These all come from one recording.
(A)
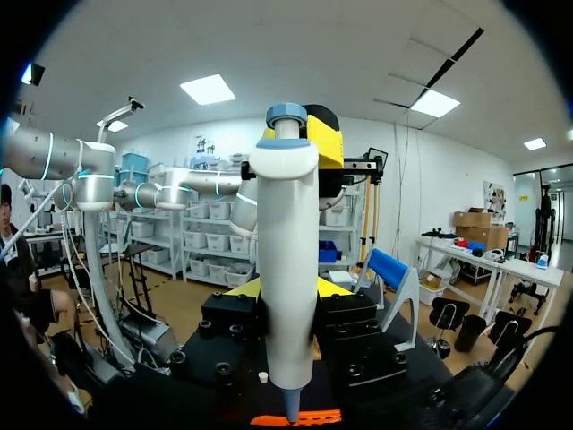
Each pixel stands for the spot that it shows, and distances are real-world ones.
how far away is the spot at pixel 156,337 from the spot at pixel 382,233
2.95 meters.
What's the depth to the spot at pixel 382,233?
2.63 meters.
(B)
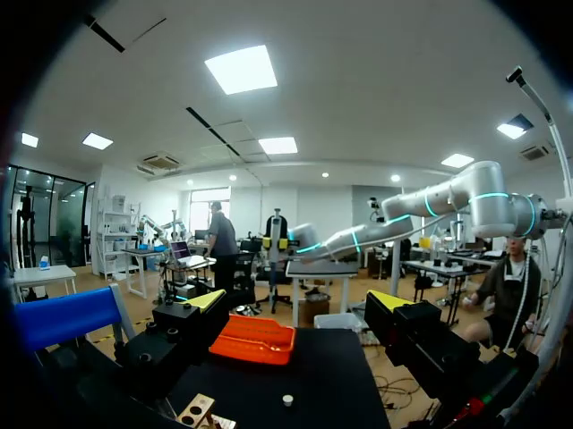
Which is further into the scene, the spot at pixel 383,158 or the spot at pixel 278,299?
The spot at pixel 383,158.
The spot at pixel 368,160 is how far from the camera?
3.74 meters.
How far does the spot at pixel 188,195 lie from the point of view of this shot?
5.63 meters.
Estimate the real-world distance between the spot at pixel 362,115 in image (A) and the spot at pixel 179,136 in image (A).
3.22 meters.
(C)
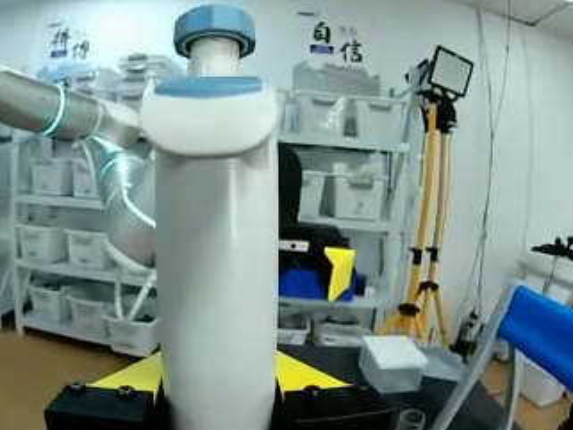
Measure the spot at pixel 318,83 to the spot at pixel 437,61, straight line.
0.98 meters.
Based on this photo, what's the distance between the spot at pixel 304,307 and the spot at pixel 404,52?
1.88 meters.
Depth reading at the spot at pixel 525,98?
2.47 meters.
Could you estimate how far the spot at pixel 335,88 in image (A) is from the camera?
1.95 meters.
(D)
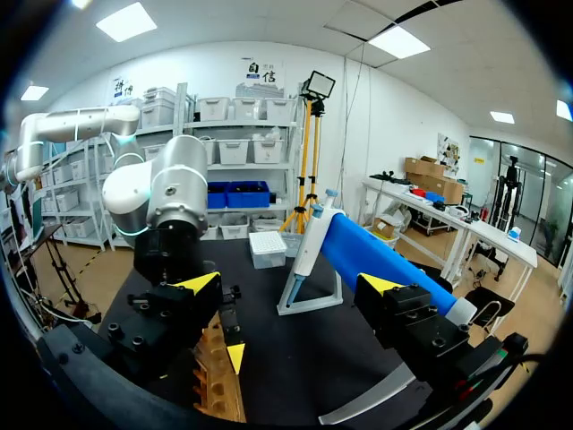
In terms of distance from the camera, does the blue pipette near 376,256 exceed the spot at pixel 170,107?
No.
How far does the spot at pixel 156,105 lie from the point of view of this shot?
1.29 meters.
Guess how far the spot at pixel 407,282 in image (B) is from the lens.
3.77 meters.
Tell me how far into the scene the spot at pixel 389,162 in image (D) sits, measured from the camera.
2.77 meters.
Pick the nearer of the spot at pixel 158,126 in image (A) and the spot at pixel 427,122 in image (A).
The spot at pixel 427,122 in image (A).
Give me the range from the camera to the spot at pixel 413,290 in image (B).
3.06 meters.
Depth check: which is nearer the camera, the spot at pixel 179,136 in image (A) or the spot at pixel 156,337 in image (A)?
The spot at pixel 156,337 in image (A).
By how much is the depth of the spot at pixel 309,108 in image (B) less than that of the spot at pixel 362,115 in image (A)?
0.46 meters.
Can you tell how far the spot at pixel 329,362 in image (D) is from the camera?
0.27 meters.
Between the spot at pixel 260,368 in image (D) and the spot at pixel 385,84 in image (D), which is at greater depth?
The spot at pixel 385,84 in image (D).
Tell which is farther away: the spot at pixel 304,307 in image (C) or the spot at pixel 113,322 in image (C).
The spot at pixel 304,307 in image (C).
